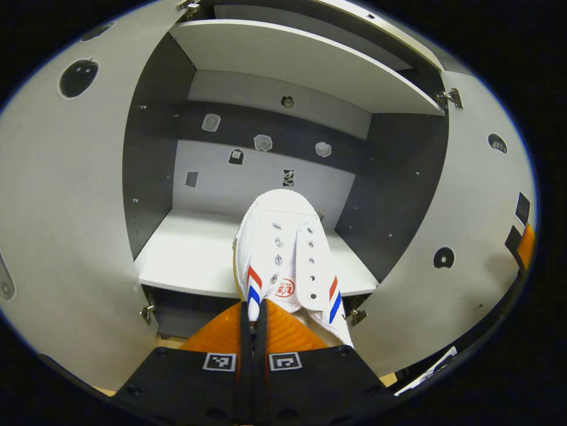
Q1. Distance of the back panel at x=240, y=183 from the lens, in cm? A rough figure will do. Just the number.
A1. 46

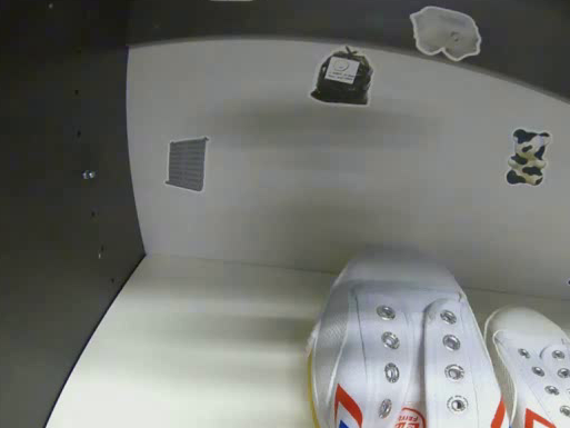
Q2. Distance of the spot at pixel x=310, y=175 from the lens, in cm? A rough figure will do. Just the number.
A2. 26

